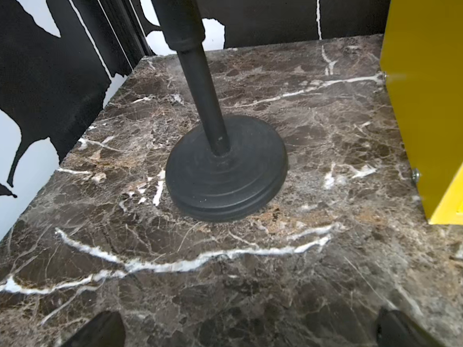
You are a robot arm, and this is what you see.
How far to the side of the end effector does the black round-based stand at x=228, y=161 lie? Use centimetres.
Should be 1.7 centimetres to the left.
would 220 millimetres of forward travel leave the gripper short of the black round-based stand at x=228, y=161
No.
